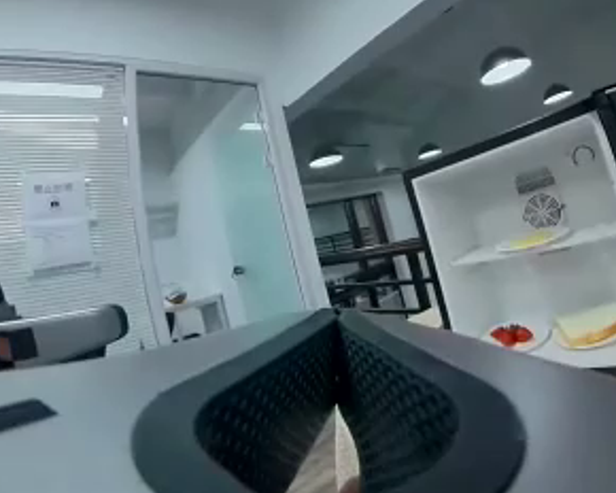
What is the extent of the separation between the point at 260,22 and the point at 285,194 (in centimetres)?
145.7

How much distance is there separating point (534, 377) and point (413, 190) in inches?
24.40

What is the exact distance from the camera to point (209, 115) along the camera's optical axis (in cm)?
224.8

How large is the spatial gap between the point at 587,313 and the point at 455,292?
28.2cm

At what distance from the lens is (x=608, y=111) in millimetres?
292

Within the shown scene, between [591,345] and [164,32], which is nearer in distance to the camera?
[591,345]

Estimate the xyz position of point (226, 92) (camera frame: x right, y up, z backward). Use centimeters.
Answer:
(-62.4, 109.6, -214.3)

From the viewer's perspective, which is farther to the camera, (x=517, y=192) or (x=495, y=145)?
(x=517, y=192)

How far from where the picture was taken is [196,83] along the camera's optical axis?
1.960 metres

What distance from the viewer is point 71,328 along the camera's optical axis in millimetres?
197

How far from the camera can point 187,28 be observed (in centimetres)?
186.7

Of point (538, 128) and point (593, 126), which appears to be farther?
point (538, 128)

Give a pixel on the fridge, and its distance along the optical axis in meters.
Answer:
[555,243], 0.483 meters

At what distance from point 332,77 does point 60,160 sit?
5.485 feet

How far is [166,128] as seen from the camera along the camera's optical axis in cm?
202.5

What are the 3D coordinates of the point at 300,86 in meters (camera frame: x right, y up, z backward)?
(-0.070, 1.134, -2.099)

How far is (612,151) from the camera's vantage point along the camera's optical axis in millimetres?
322

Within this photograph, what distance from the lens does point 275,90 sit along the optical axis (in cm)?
222.6
